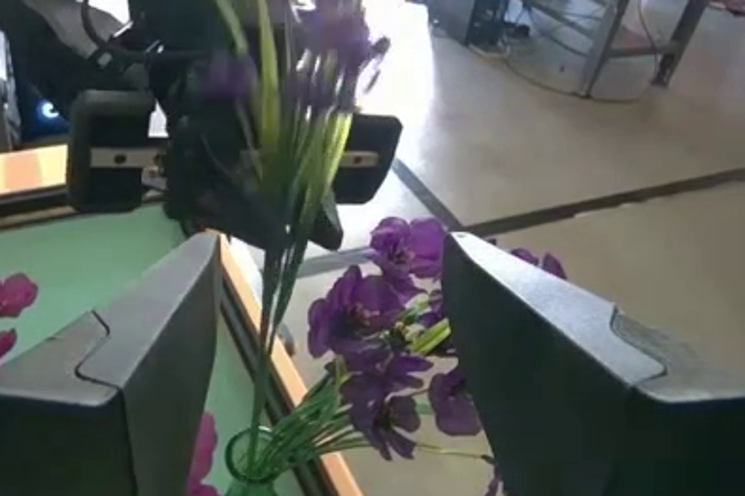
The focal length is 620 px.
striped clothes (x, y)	Striped clothes not visible.
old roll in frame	No.
